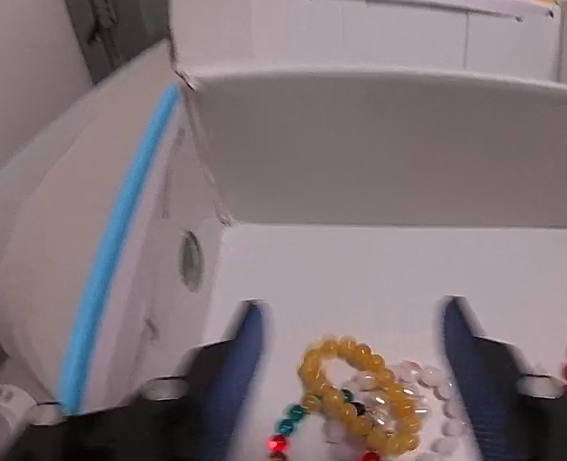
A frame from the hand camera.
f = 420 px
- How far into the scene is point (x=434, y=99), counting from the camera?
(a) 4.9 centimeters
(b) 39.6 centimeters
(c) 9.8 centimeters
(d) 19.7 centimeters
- d
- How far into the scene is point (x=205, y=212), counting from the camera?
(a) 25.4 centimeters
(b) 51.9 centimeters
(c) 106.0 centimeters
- a
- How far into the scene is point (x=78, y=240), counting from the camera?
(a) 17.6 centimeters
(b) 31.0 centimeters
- b
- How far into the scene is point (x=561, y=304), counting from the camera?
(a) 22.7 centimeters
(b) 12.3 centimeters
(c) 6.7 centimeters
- a
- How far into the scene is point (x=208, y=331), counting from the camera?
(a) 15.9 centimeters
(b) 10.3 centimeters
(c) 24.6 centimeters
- c
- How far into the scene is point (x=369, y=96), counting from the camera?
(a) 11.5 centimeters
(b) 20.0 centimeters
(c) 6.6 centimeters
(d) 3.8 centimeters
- b
